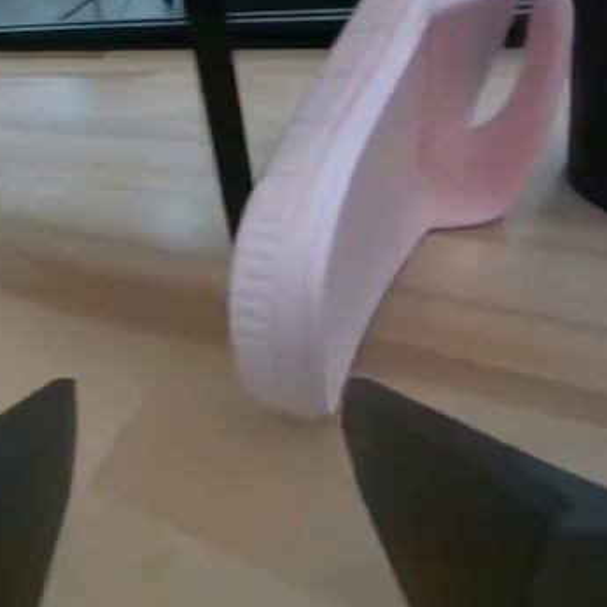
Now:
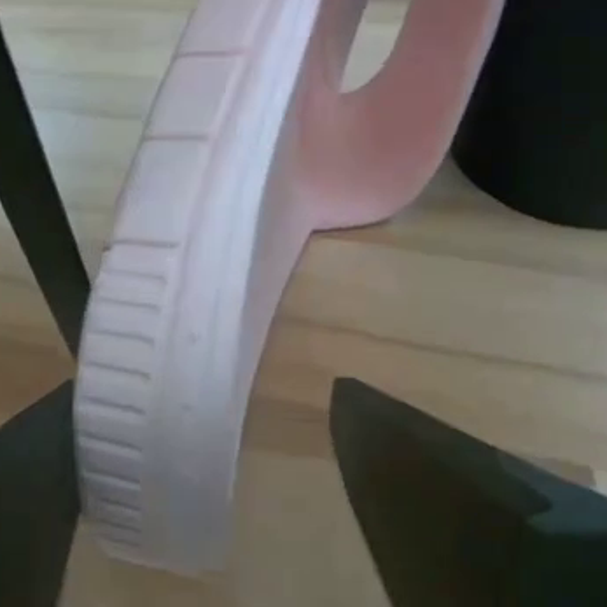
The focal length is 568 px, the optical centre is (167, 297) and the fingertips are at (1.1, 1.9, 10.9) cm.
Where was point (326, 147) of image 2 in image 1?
[444, 162]
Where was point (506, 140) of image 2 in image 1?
out of view
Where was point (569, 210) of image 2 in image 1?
out of view
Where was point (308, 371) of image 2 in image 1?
[415, 324]
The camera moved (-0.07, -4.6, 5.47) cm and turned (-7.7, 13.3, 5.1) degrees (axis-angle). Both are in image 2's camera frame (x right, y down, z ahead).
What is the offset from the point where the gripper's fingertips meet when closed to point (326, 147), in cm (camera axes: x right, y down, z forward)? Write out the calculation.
In image 1: (444, 162)
Lens distortion: small
Corrected for the turn = (444, 162) rotated by (7.7, -13.3, -5.1) degrees = (288, 74)
Parallax in y = 74 - 147 = -73 px
Pixels from centre = 74 - 297 = -223 px
Depth = (focal length * move down - pixels from centre * move ahead) / parallax = (568 * (-4.6) - (-223) * 5.47) / (-73) = (-2612.8 - (-1219.81)) / (-73) = -1392.99 / (-73) = 19.1 cm
Right of the camera = (x - centre x) * depth / focal length = (326 - 167) * 19.1 / 568 = 5.3 cm
Down from the camera = (y - centre y) * depth / focal length = (147 - 297) * 19.1 / 568 = -5.0 cm
Offset = (right, down, depth) - fingertips = (5.3, -5.0, 19.1) - (1.1, 1.9, 10.9) = (4.2, -6.9, 8.2) cm
Between the fingers? no
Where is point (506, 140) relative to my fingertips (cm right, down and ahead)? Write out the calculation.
In image 1: out of view, so can't triangulate
Estimated depth ~ 18.0 cm
Right of the camera ~ 10.9 cm
Down from the camera ~ -5.0 cm
Offset = (right, down, depth) - fingertips = (10.9, -5.0, 18.0) - (1.1, 1.9, 10.9) = (9.8, -6.9, 7.1) cm
Between the fingers? no
